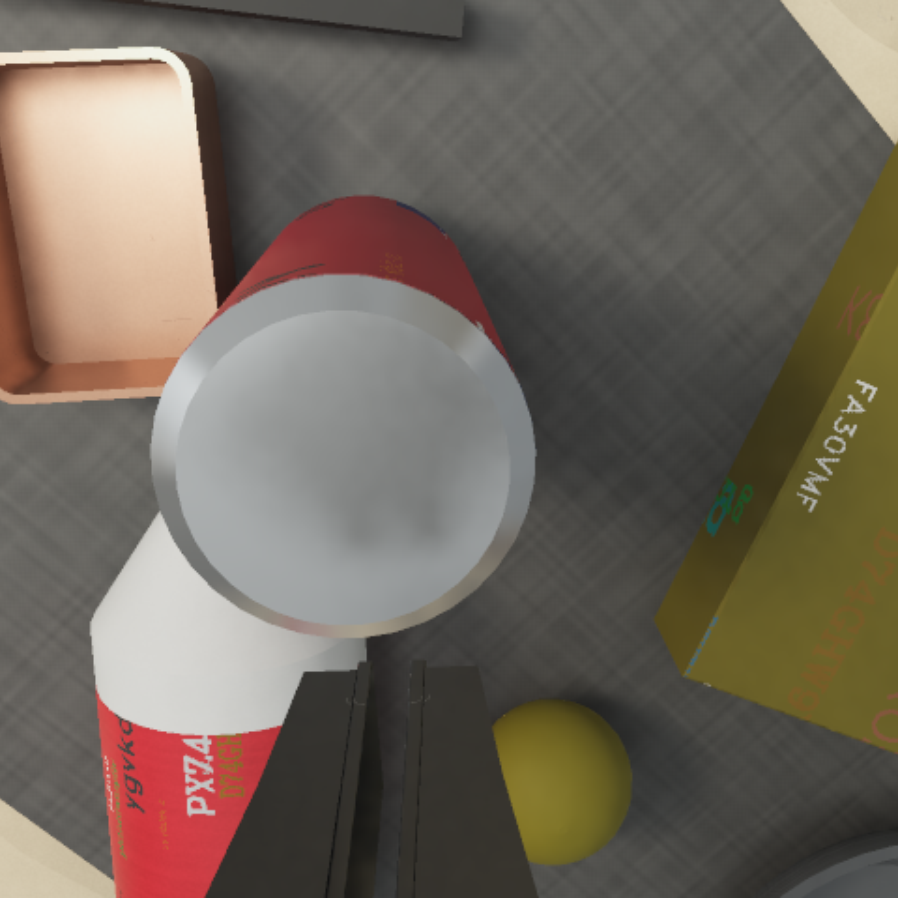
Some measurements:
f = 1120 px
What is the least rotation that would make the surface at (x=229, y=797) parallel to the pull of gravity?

about 87°

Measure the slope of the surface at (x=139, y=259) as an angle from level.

about 0°

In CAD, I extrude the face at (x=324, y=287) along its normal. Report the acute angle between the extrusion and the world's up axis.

about 46°

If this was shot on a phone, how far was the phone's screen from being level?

about 18°

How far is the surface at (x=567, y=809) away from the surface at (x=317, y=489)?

about 15.8 cm

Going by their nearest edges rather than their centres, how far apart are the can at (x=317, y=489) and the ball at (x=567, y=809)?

about 8.6 cm

